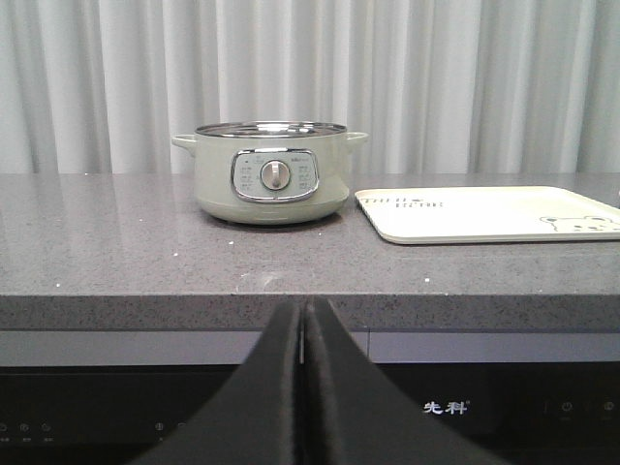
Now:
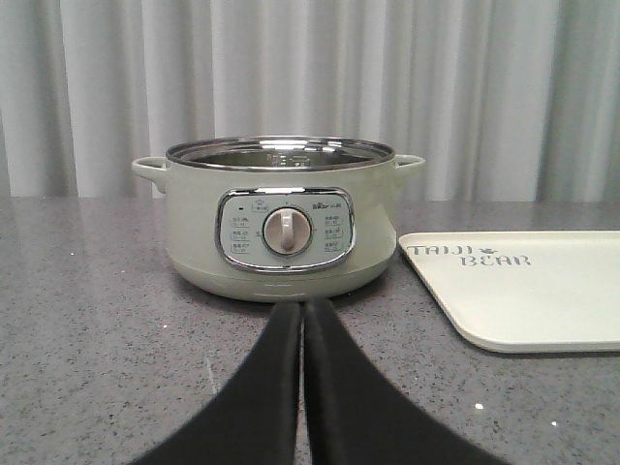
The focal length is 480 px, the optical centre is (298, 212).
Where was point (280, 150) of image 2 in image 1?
[271, 131]
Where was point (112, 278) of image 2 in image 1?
[158, 217]
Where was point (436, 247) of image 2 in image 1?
[381, 198]
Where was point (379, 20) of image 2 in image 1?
[345, 35]
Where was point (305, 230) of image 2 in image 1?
[286, 174]
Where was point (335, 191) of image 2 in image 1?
[306, 150]
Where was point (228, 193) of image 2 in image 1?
[238, 152]
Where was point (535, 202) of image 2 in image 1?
[466, 174]
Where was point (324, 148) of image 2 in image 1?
[300, 129]
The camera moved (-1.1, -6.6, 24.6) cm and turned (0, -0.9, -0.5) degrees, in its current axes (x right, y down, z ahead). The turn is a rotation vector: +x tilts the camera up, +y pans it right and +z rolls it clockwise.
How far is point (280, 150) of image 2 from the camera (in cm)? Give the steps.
In image 1: (271, 131)
Lens distortion: small
With the camera's turn undone = (271, 131) rotated by (0, 0.9, 0.5) degrees = (279, 131)
Parallax in y = 131 - 150 = -19 px
Pixels from centre = 131 - 212 = -81 px
Depth = (focal length * move down - pixels from centre * move ahead) / parallax = (480 * (-6.6) - (-81) * 24.6) / (-19) = (-3168 - (-1992.6)) / (-19) = -1175.4 / (-19) = 61.9 cm
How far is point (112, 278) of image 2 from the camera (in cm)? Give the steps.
In image 1: (158, 217)
Lens distortion: small
With the camera's turn undone = (158, 217) rotated by (0, 0.9, 0.5) degrees = (166, 216)
Parallax in y = 216 - 278 = -62 px
Pixels from centre = 216 - 212 = 4 px
Depth = (focal length * move down - pixels from centre * move ahead) / parallax = (480 * (-6.6) - 4 * 24.6) / (-62) = (-3168 - 98.4) / (-62) = -3266.4 / (-62) = 52.7 cm
